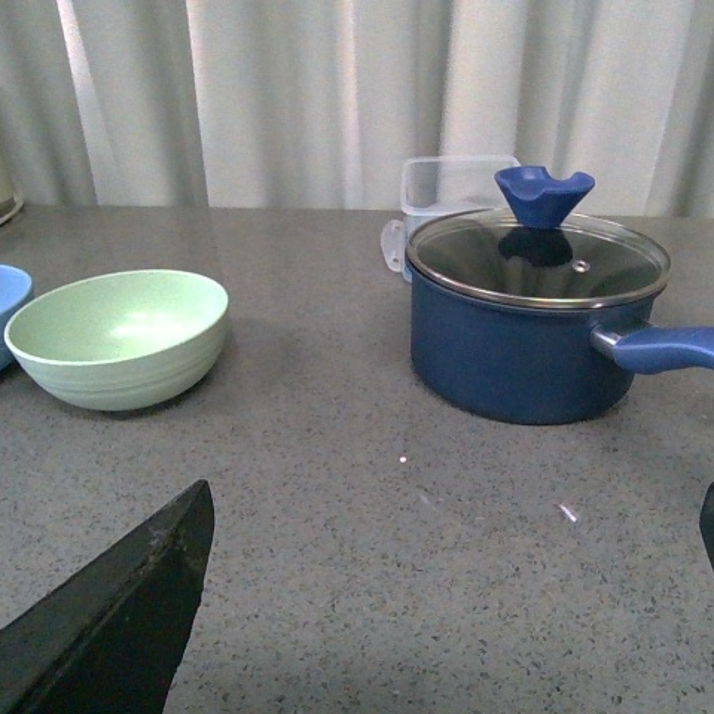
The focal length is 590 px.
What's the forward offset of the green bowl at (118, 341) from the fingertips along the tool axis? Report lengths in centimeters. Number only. 30.9
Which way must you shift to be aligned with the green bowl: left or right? left
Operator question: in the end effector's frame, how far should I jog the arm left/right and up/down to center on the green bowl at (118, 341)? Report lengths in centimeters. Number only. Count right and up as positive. [-21.6, -13.4]
